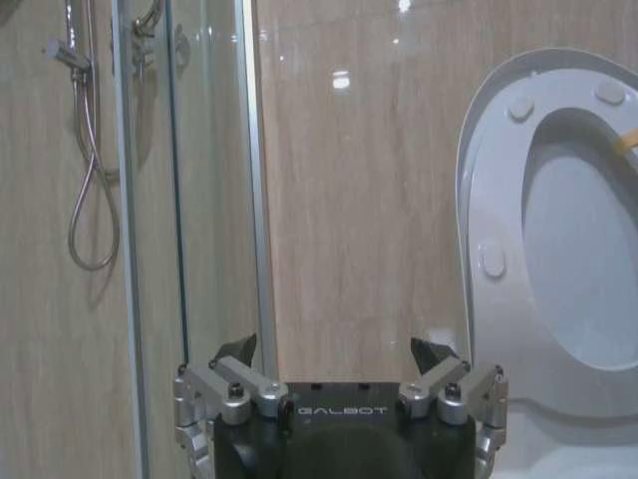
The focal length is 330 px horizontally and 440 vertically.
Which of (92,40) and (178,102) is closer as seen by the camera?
(178,102)

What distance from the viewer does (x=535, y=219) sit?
0.554 m

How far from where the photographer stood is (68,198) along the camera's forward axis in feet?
3.122

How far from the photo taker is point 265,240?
865 millimetres

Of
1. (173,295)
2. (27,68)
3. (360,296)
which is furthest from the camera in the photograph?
(27,68)

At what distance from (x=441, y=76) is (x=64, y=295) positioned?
3.790 ft

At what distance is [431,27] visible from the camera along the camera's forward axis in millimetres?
860

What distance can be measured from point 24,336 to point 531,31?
5.081 ft

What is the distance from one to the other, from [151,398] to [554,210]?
67.0 centimetres

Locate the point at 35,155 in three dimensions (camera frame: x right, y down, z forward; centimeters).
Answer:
(-85.7, -20.0, 97.6)

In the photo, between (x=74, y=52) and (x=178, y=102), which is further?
(x=74, y=52)

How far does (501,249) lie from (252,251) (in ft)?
1.899

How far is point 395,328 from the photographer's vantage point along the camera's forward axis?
85.2 centimetres

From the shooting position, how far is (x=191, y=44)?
0.609m

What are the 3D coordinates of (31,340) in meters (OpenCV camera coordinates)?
(-0.849, 0.212, 0.955)

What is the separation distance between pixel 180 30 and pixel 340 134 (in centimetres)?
44.1

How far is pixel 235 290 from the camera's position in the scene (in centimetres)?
72.8

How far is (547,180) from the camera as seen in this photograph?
0.563 m

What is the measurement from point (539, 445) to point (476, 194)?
294 millimetres

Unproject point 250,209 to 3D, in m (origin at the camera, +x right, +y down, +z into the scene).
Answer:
(-0.187, -0.070, 0.864)

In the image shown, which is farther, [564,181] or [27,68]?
[27,68]

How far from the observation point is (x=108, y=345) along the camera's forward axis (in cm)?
91.4

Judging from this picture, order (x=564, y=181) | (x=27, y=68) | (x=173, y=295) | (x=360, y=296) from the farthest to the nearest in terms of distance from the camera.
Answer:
1. (x=27, y=68)
2. (x=360, y=296)
3. (x=564, y=181)
4. (x=173, y=295)
